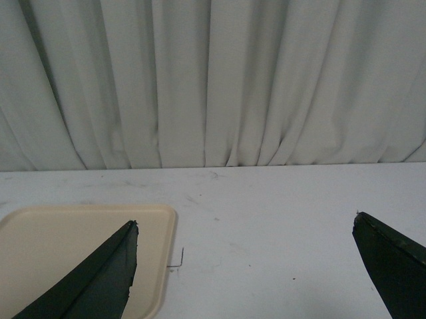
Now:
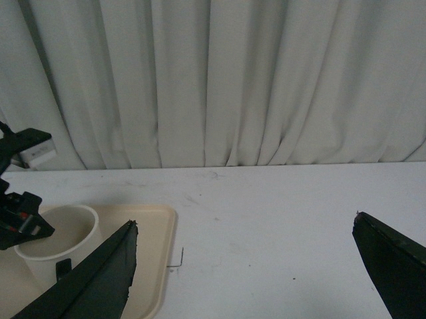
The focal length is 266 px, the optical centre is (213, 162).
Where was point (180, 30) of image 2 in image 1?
[181, 30]
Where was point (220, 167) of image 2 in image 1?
[220, 168]
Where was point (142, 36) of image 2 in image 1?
[143, 36]
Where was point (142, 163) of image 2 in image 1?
[142, 163]
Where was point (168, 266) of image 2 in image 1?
[168, 266]
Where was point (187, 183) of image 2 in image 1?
[187, 183]
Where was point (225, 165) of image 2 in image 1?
[225, 165]
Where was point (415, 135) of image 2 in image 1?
[414, 136]
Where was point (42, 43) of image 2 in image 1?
[43, 43]
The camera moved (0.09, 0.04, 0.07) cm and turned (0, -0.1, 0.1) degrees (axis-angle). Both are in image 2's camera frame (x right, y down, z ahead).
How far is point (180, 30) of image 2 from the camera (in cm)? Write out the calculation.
Same point in image 1: (181, 30)
Lens distortion: small
Corrected for the turn = (181, 30) rotated by (0, 0.1, -0.1) degrees = (181, 30)
Disparity in x = 181 - 180 = 1 px, too small to triangulate
Depth ≈ 44.0 cm
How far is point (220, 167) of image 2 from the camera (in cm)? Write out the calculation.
Same point in image 1: (220, 168)
Lens distortion: small
Corrected for the turn = (220, 168) rotated by (0, 0.1, -0.1) degrees = (220, 168)
Disparity in y = 168 - 167 = 1 px, too small to triangulate
Depth ≈ 62.5 cm
